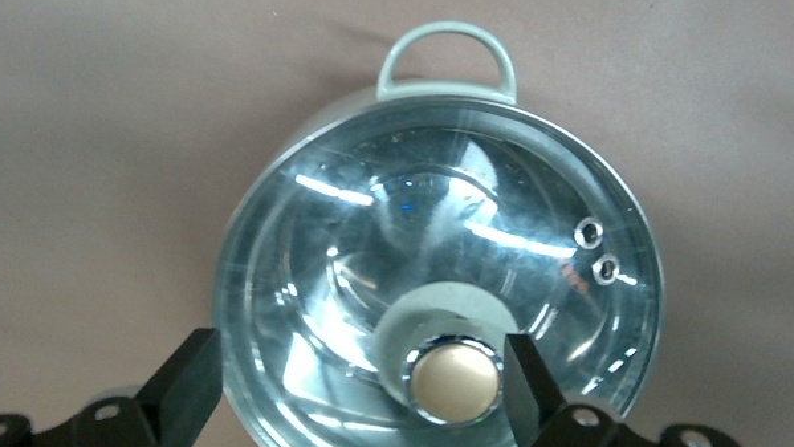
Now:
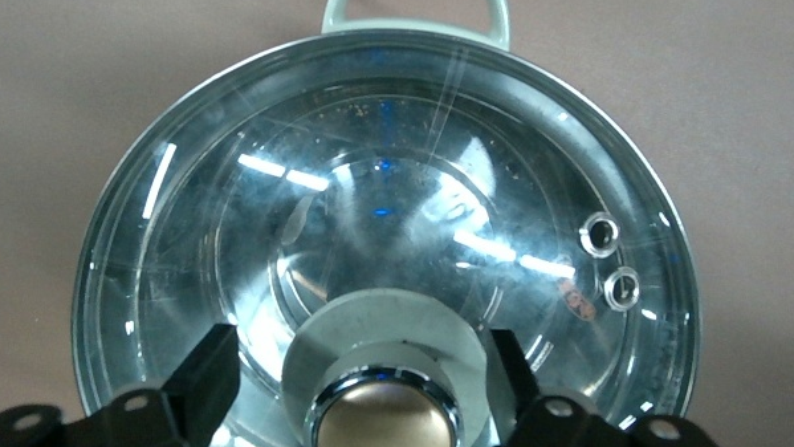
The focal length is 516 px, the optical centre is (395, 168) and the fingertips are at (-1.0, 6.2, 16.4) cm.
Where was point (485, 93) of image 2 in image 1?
[500, 133]
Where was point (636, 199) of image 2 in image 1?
[615, 207]
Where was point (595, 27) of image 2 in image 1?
[578, 52]
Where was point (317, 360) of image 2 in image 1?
[396, 334]
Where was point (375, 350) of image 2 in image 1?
[440, 324]
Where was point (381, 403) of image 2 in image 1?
[449, 358]
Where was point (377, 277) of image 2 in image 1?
[415, 269]
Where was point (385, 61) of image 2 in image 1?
[425, 116]
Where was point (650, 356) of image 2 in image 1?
[630, 315]
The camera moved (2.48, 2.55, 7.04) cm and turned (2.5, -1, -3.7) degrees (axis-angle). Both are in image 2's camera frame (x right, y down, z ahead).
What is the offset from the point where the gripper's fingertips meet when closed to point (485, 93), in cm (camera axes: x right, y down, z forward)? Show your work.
Same point in image 1: (500, 133)
Lens distortion: small
With the camera's turn undone = (500, 133) rotated by (-2.5, 1, 3.7) degrees = (511, 163)
Shift in y = 163 - 93 = 70 px
Pixels from centre = 163 - 168 = -5 px
Depth = (focal length · move down - pixels from centre · move ahead) / shift = (516 · 2.55 - (-5) · 7.04) / 70 = (1315.8 - (-35.2)) / 70 = 1351 / 70 = 19.3 cm
Right of the camera = (x - centre x) · depth / focal length = (485 - 395) · 19.3 / 516 = 3.4 cm
Down from the camera = (y - centre y) · depth / focal length = (93 - 168) · 19.3 / 516 = -2.8 cm
From the fingertips = (right, down, depth) - fingertips = (3.4, -2.8, 19.3) - (-1.0, 6.2, 16.4) = (4.4, -9.0, 2.9) cm
Would closing now pinch that exact spot? no
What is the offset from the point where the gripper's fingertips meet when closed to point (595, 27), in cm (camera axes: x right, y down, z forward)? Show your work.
Same point in image 1: (578, 52)
Lens distortion: small
With the camera's turn undone = (578, 52) rotated by (-2.5, 1, 3.7) degrees = (593, 87)
Shift in y = 87 - 27 = 60 px
Pixels from centre = 87 - 168 = -81 px
Depth = (focal length · move down - pixels from centre · move ahead) / shift = (516 · 2.55 - (-81) · 7.04) / 60 = (1315.8 - (-570.24)) / 60 = 1886.04 / 60 = 31.4 cm
Right of the camera ≈ 12.4 cm
Down from the camera ≈ -8.7 cm
From the fingertips = (right, down, depth) - fingertips = (12.4, -8.7, 31.4) - (-1.0, 6.2, 16.4) = (13.4, -14.9, 15.0) cm
Would closing now pinch that exact spot? no
